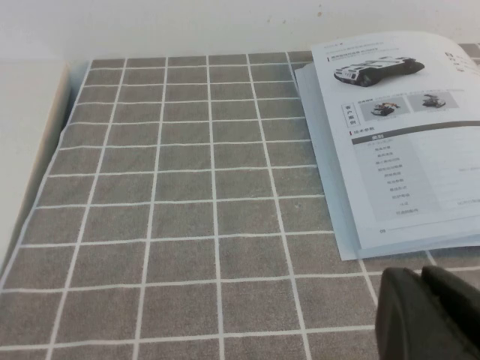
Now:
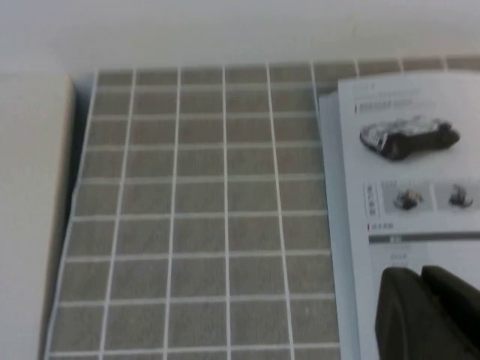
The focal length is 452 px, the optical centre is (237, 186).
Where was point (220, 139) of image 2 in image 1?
[204, 97]
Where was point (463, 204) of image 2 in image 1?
[436, 105]
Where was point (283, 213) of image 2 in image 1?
[267, 141]
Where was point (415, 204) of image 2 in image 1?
[392, 110]
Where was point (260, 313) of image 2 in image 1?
[248, 209]
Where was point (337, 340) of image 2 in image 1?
[330, 228]
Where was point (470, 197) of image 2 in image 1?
[442, 101]
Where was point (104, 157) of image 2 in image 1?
[93, 109]
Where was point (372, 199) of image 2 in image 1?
[351, 113]
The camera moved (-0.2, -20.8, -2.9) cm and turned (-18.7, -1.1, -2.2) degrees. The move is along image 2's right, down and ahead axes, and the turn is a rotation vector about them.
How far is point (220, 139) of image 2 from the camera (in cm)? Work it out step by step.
Same point in image 1: (204, 97)
Lens distortion: small
Corrected for the turn = (204, 97) rotated by (18.7, 1.1, 2.2) degrees = (216, -74)
Shift in y = -74 − 139 = -213 px
Pixels from centre = -74 − 186 = -260 px
Depth = (focal length × move down − pixels from centre × move ahead) / shift = (452 × (-20.8) − (-260) × (-2.9)) / (-213) = (-9401.6 − 754) / (-213) = -10155.6 / (-213) = 47.7 cm
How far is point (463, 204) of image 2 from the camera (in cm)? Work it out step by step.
Same point in image 1: (436, 105)
Lens distortion: small
Corrected for the turn = (436, 105) rotated by (18.7, 1.1, 2.2) degrees = (478, -55)
Shift in y = -55 − 204 = -259 px
Pixels from centre = -55 − 186 = -241 px
Depth = (focal length × move down − pixels from centre × move ahead) / shift = (452 × (-20.8) − (-241) × (-2.9)) / (-259) = (-9401.6 − 698.9) / (-259) = -10100.5 / (-259) = 39.0 cm
